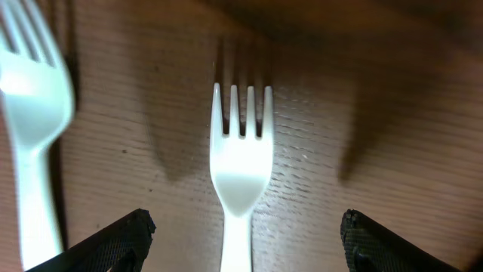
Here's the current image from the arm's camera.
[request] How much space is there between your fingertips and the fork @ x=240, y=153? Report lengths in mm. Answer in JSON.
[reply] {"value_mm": 27}
